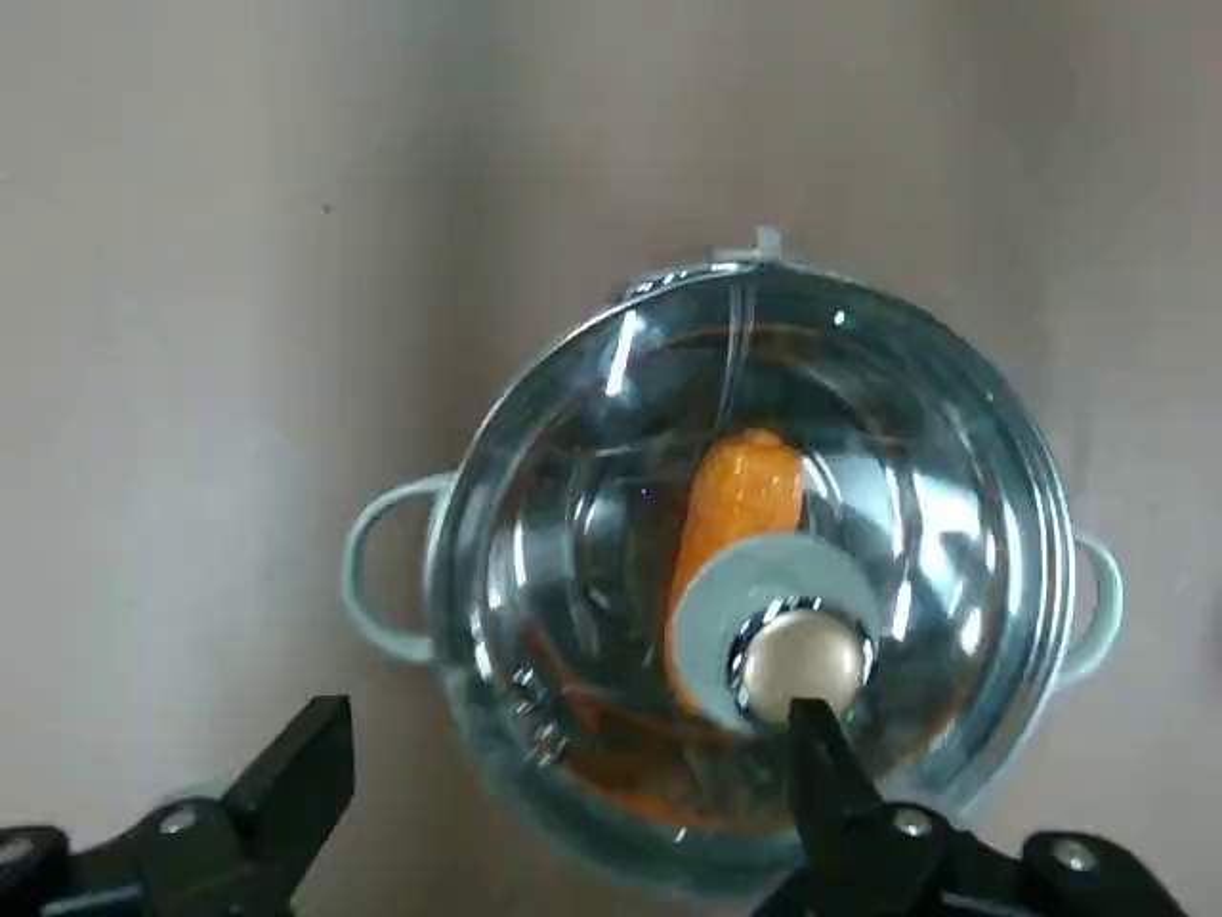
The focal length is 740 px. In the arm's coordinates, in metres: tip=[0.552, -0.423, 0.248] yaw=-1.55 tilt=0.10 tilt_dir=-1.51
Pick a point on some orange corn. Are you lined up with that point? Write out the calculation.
Orange corn: at (737, 501)
Where the gripper would land: (564, 538)
Error right in the image ≈ 0.075 m
Error up in the image ≈ 0.015 m
Image right, in the arm's axes = (cos(yaw), sin(yaw)) = (cos(-1.55), sin(-1.55)) = (0.021, -1.000)
Image up, in the arm's axes = (-sin(yaw), cos(yaw)) = (1.000, 0.021)
Move = error right × image right + error up × image up = 0.075 × (0.021, -1.000) + 0.015 × (1.000, 0.021) = (0.017, -0.075) m
Goal = tip + move = (0.552, -0.423) + (0.017, -0.075) = (0.569, -0.498) m
Length of the move = √(0.017² + (-0.075)²) = 0.077 m
Lined up (within 0.02 m)? 0.077 ≥ 0.02, so no
